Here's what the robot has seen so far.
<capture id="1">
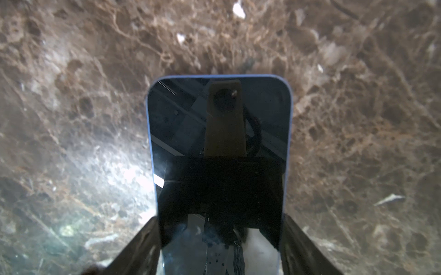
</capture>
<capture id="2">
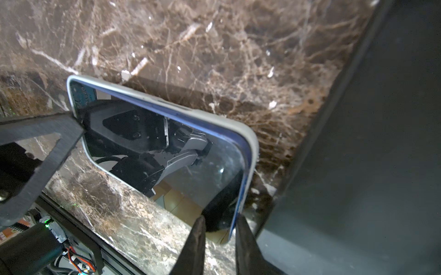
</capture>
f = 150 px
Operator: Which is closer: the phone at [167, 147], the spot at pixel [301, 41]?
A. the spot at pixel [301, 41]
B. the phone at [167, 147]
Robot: A. the spot at pixel [301, 41]
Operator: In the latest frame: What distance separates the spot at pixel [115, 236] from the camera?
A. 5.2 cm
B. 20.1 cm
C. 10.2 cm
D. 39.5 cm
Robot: B. 20.1 cm
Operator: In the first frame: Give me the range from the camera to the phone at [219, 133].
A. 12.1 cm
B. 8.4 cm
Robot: B. 8.4 cm
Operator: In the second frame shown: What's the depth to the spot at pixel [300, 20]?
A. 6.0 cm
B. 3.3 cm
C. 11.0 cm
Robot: A. 6.0 cm
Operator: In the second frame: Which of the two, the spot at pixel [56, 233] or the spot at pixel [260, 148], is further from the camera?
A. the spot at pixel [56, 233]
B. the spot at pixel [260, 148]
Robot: A. the spot at pixel [56, 233]
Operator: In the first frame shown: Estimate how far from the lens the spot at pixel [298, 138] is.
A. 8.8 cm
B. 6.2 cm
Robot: A. 8.8 cm
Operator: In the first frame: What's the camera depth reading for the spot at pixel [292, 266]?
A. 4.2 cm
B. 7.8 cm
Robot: B. 7.8 cm
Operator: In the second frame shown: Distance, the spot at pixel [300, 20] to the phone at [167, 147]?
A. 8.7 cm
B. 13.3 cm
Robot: A. 8.7 cm
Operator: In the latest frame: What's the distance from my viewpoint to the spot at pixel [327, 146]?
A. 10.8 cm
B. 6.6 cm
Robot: B. 6.6 cm
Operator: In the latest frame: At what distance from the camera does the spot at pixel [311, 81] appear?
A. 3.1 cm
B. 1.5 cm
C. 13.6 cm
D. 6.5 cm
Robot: D. 6.5 cm
